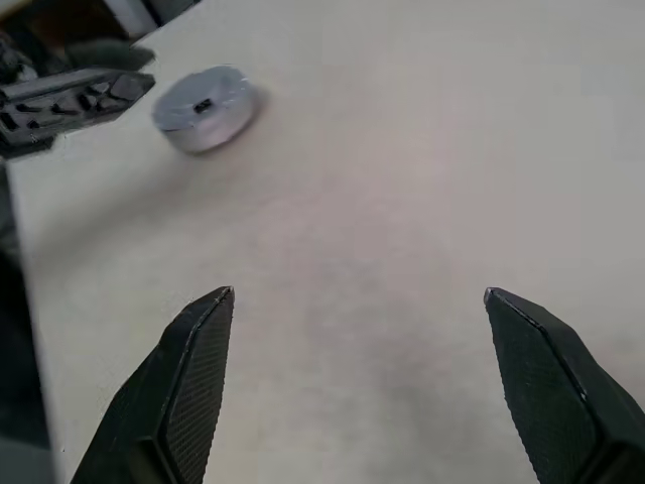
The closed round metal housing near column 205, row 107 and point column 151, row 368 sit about thirty centimetres from each other.
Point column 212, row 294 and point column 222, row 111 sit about twenty-seven centimetres from each other.
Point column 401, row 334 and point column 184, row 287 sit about fourteen centimetres from each other.
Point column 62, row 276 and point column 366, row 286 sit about twenty-three centimetres from each other.
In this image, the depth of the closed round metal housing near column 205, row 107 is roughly thirty-three centimetres.
